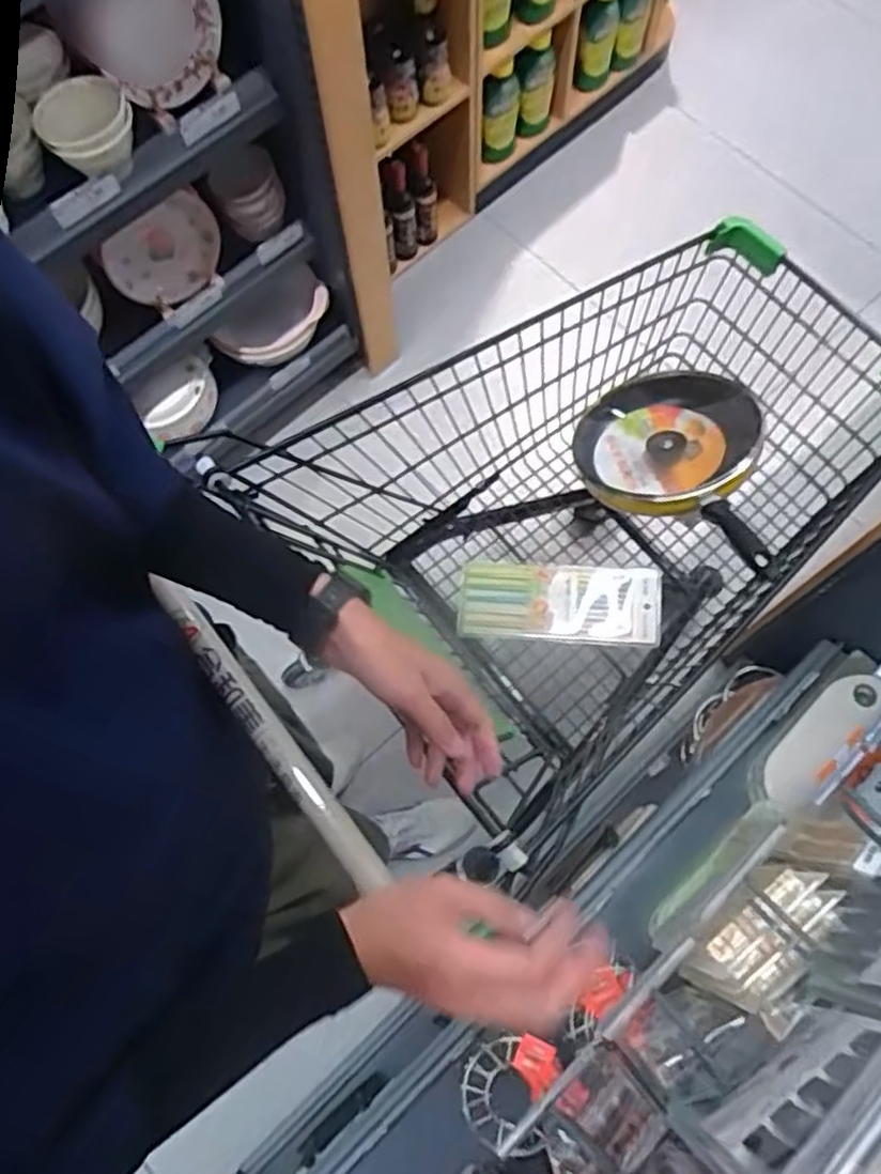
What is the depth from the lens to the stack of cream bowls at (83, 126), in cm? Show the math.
Edge pixels: (87, 74), (87, 178)
Physical size across the view ≈ 15.1 cm
Size in pixels = 178 - 74 = 104 px
Focal length ≈ 780 px
Depth = focal length · physical size / size in pixels = 780 · 15.1 / 104 = 113.2 cm
